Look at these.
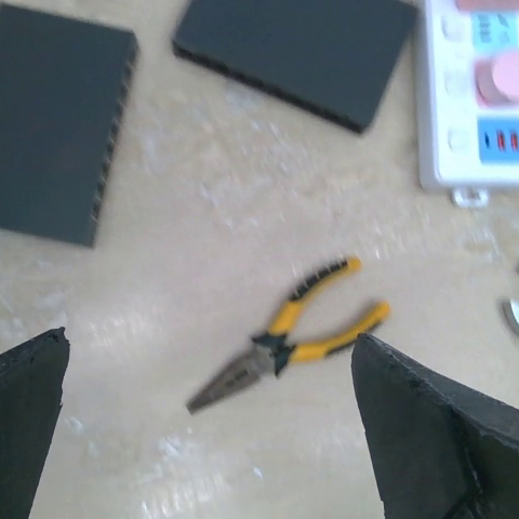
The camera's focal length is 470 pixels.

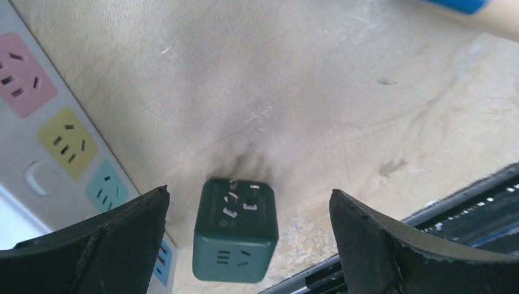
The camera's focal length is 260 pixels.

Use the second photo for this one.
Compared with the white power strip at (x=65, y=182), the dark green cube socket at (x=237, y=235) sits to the right in the photo.
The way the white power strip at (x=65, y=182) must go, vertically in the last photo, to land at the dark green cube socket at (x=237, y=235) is down.
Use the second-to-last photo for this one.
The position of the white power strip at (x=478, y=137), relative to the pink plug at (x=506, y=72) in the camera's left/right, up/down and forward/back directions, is 1 centimeter to the left, 4 centimeters down and 1 centimeter forward.
